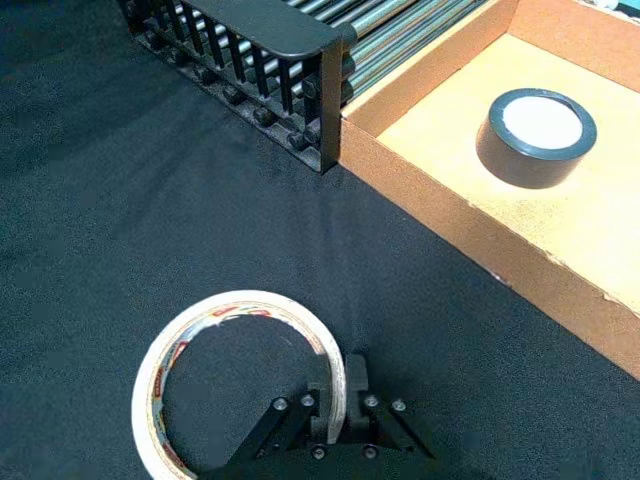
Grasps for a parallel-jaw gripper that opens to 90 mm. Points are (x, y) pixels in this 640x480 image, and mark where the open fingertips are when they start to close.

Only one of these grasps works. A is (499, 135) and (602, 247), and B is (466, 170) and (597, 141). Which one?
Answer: B

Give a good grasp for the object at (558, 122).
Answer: [[465, 121], [595, 175]]

